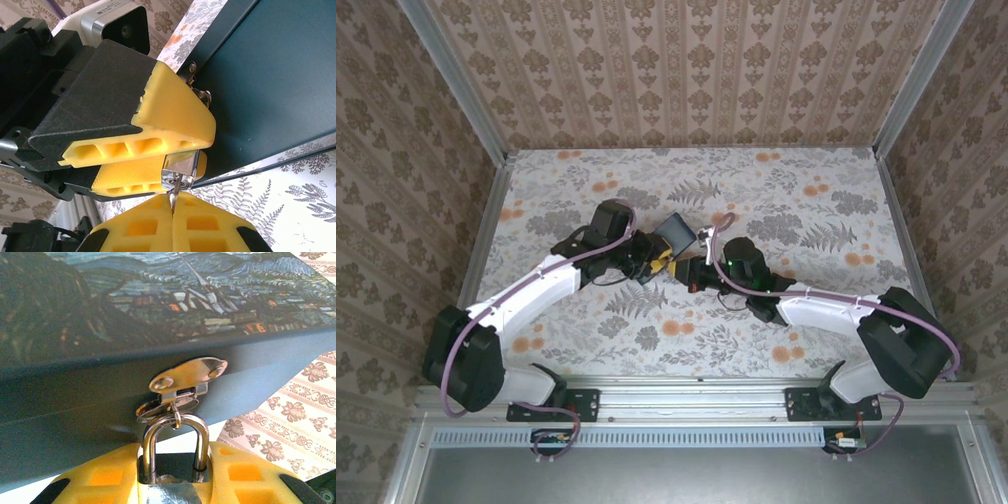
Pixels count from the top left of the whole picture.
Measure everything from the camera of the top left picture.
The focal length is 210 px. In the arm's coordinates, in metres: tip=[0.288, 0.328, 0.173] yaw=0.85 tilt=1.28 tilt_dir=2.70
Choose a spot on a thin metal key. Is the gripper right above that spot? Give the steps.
Thin metal key: pixel (174, 195)
Spot straight below the gripper: (295, 251)
Error right in the image ≈ 0.006 m (measured in the arm's xy plane; from this camera angle, the point appears left of the landing spot)
Error up in the image ≈ 0.001 m
Image right, in the arm's axes = (cos(yaw), sin(yaw)) = (cos(0.85), sin(0.85)) = (0.660, 0.751)
Image up, in the arm's axes = (-sin(yaw), cos(yaw)) = (-0.751, 0.660)
Move = error right · image right + error up · image up = 0.006 · (0.660, 0.751) + 0.001 · (-0.751, 0.660) = (0.003, 0.005) m
Goal = tip + move = (0.288, 0.328) + (0.003, 0.005) = (0.291, 0.333) m
Distance to move = √(0.003² + 0.005²) = 0.006 m
Lined up (within 0.02 m)? 0.006 < 0.02, so yes
